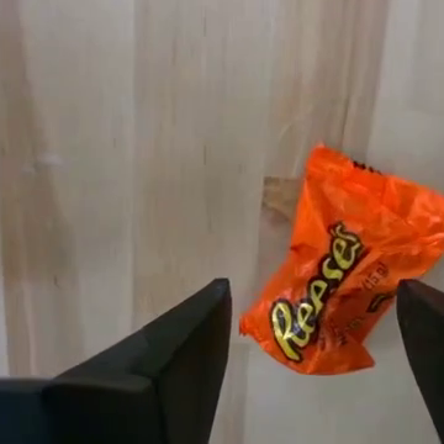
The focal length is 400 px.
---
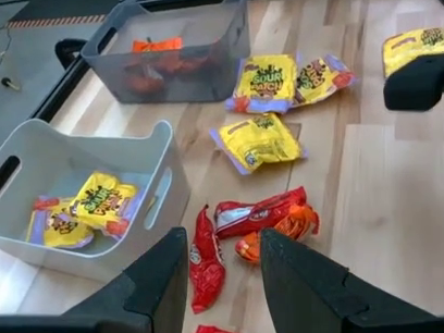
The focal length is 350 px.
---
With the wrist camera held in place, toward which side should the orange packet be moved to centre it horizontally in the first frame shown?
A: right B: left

B

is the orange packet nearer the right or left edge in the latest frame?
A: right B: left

A

